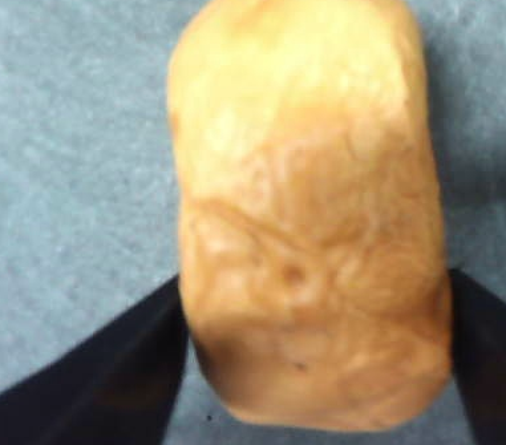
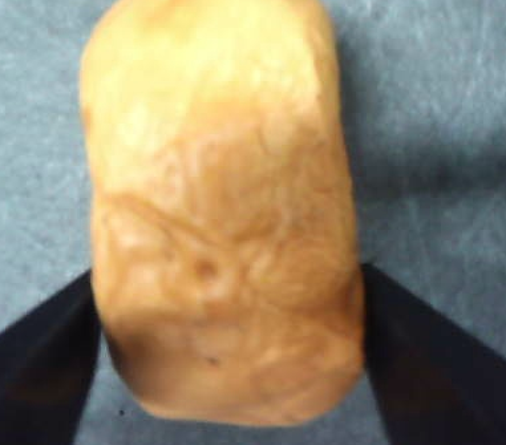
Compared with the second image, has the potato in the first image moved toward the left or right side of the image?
right
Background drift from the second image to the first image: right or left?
right
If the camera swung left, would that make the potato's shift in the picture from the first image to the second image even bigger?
no
